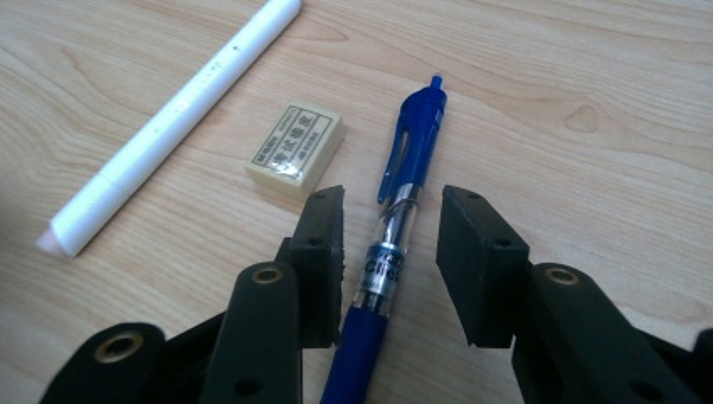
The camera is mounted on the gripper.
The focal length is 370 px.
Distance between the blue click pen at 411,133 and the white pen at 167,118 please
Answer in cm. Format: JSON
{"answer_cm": 9.1}
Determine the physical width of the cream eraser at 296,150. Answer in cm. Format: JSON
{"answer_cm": 2.3}
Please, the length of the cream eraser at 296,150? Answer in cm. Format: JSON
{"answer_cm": 3.3}
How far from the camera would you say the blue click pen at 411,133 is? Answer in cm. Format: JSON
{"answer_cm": 13.0}
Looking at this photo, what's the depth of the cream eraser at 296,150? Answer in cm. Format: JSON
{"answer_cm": 12.5}
